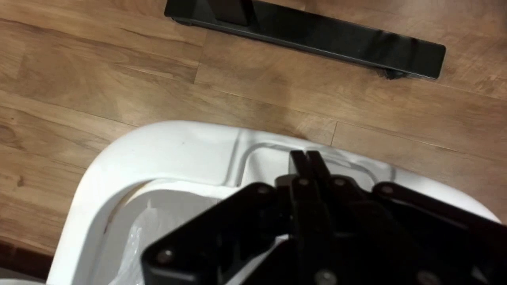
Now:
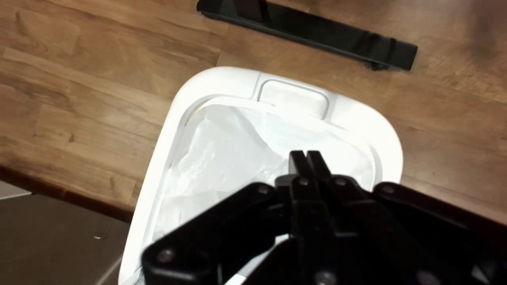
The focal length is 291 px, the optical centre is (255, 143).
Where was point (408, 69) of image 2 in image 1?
[436, 76]
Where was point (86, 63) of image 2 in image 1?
[34, 87]
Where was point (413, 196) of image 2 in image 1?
on the gripper
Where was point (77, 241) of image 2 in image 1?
out of view
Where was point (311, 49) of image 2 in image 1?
[310, 56]
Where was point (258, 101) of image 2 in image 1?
hidden
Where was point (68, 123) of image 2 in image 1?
[15, 162]
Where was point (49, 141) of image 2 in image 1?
out of view
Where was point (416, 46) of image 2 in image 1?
[443, 47]
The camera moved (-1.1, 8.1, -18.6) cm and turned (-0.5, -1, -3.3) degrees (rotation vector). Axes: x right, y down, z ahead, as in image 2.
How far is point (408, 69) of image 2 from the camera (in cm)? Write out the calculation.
In image 1: (436, 76)
Lens distortion: small
Without the rotation = (436, 76) rotated by (0.5, 1, 3.3) degrees = (447, 83)
Parallax in x = 447 - 408 = 39 px
Pixels from centre = 447 - 255 = 192 px
Depth = (focal length * move right - pixels from centre * move ahead) / parallax = (291 * (-1.1) - 192 * (-18.6)) / 39 = (-320.1 - (-3571.2)) / 39 = 3251.1 / 39 = 83.4 cm
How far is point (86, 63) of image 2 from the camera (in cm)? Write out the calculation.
In image 1: (34, 87)
Lens distortion: small
Without the rotation = (34, 87) rotated by (0.5, 1, 3.3) degrees = (45, 73)
Parallax in x = 45 - 86 = -41 px
Pixels from centre = 45 - 255 = -210 px
Depth = (focal length * move right - pixels from centre * move ahead) / parallax = (291 * (-1.1) - (-210) * (-18.6)) / (-41) = (-320.1 - 3906) / (-41) = -4226.1 / (-41) = 103.1 cm
